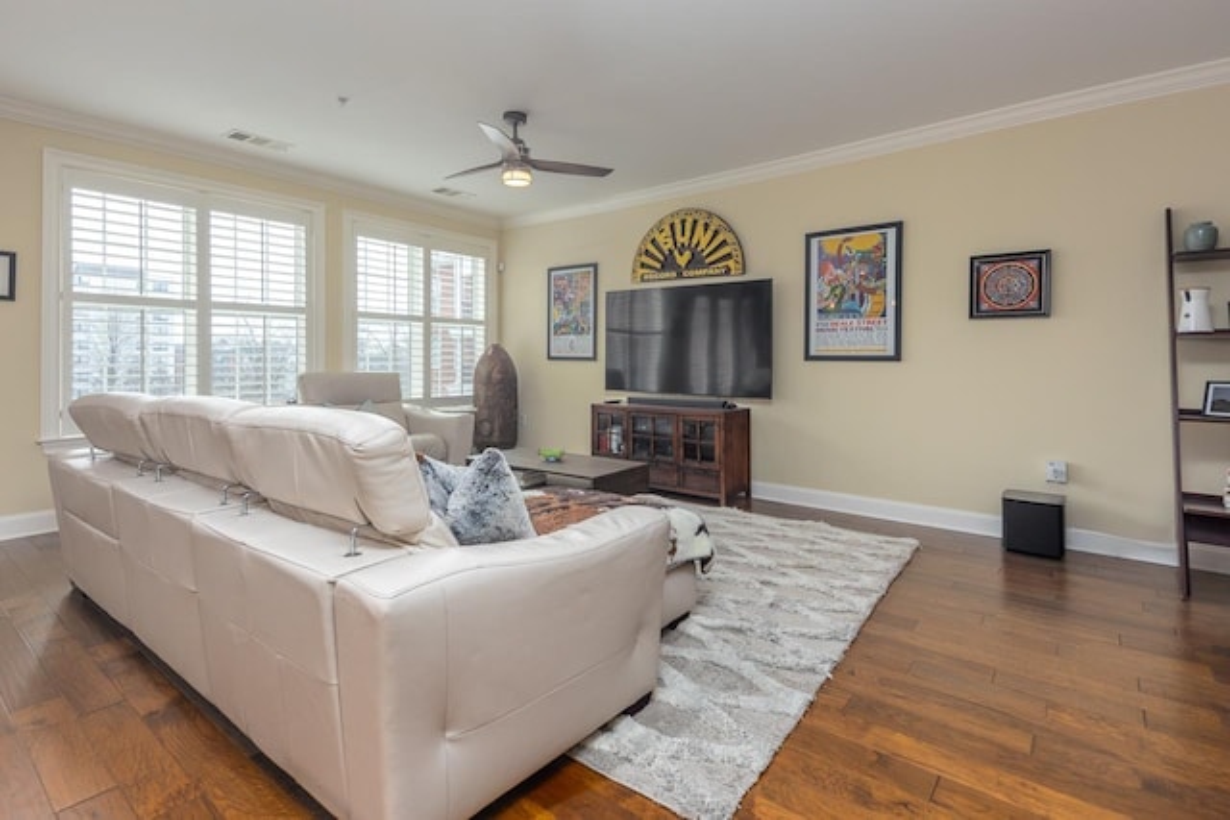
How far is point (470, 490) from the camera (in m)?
1.688
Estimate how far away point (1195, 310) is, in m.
3.092
